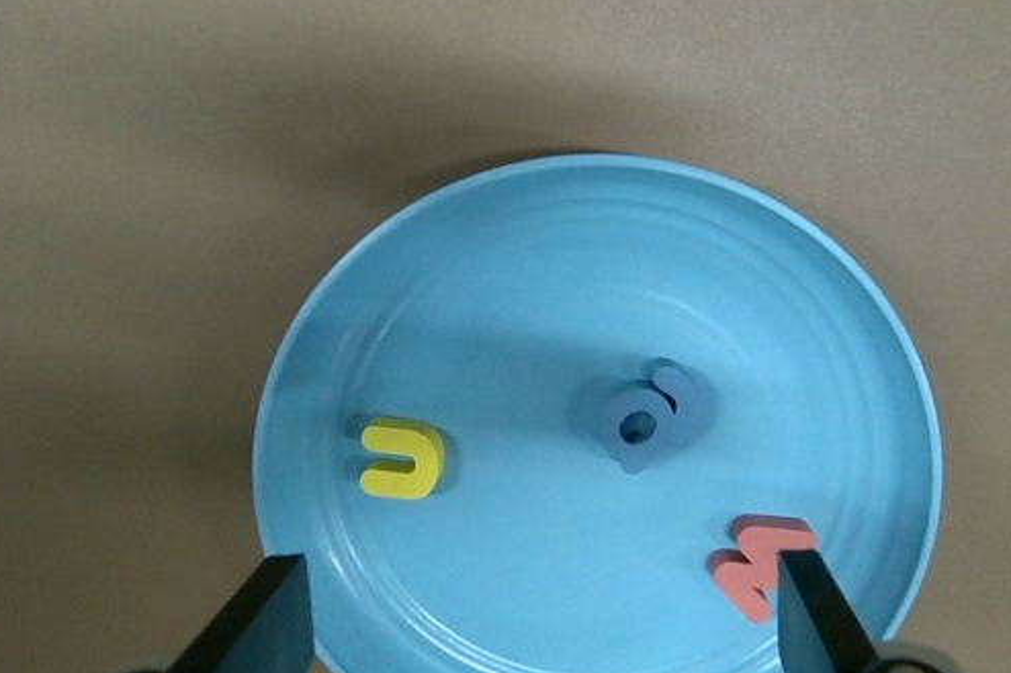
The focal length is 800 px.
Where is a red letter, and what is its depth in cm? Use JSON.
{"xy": [762, 559], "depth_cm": 24.7}
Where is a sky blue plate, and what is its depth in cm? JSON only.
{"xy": [594, 252], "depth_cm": 22.9}
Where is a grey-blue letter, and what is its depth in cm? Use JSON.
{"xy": [649, 416], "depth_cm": 24.0}
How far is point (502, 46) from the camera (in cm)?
22.6
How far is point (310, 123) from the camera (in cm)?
23.0
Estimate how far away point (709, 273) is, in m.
0.231
